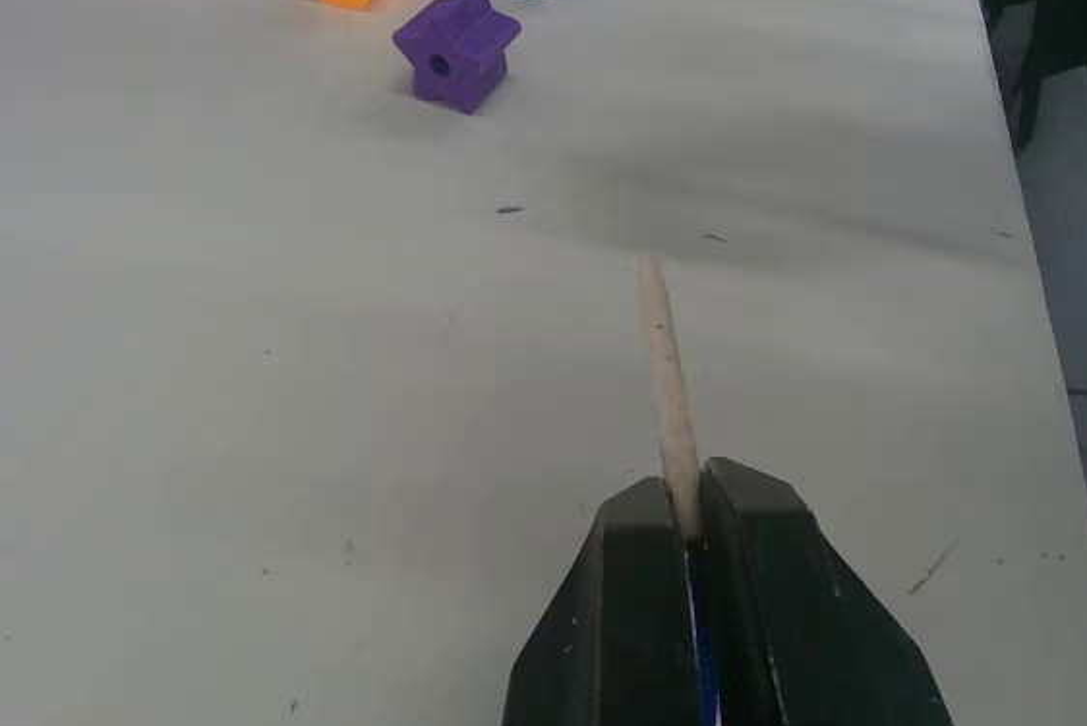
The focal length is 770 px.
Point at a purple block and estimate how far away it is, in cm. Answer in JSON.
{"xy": [457, 47], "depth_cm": 24.0}
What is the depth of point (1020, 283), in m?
0.232
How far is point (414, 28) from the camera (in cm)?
23.8
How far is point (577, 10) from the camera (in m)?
0.303
